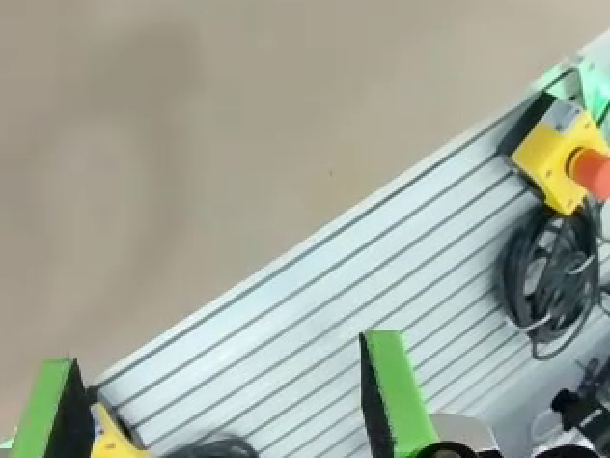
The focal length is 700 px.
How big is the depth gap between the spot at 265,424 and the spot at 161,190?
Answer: about 0.320 m
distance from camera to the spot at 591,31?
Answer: about 0.424 m
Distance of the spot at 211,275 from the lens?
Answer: about 0.371 m
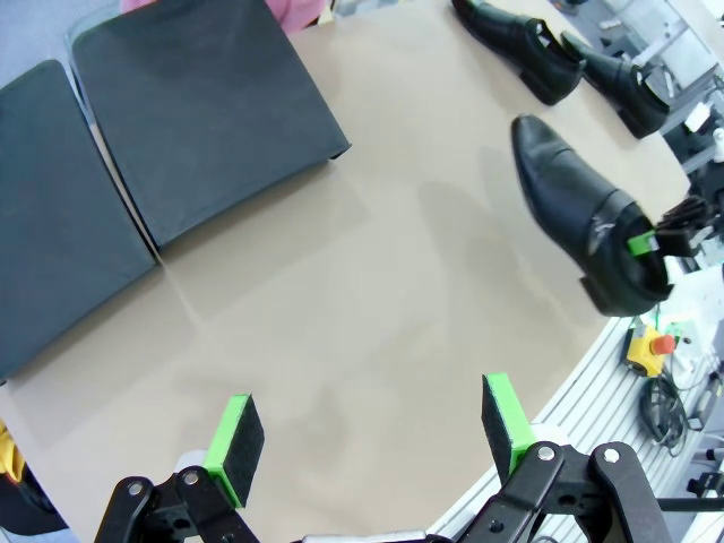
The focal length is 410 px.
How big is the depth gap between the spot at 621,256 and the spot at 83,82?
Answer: about 0.084 m
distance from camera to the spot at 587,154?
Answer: about 0.600 m
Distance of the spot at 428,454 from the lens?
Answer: about 0.403 m
